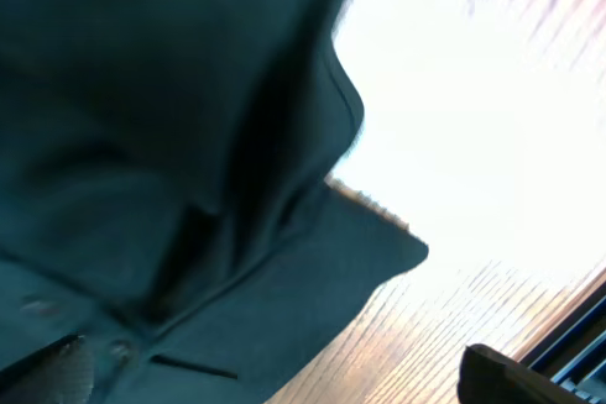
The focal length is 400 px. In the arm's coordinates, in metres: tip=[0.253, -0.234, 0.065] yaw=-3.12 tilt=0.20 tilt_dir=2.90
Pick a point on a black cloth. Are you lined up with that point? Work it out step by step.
Black cloth: pixel (121, 126)
Spot straight below the gripper: (241, 216)
Offset right in the image: about -0.038 m
Offset up in the image: about 0.037 m
Image right, in the arm's axes = (cos(yaw), sin(yaw)) = (cos(-3.12), sin(-3.12)) = (-1.000, -0.022)
Image up, in the arm's axes = (-sin(yaw), cos(yaw)) = (0.022, -1.000)
Move = offset right * image right + offset up * image up = -0.038 * (-1.000, -0.022) + 0.037 * (0.022, -1.000) = (0.039, -0.036) m
Target = tip + move = (0.253, -0.234) + (0.039, -0.036) = (0.292, -0.270) m
Length of the move = sqrt(0.039^2 + (-0.036)^2) = 0.053 m
Lined up (within 0.02 m)? 0.053 >= 0.02, so no
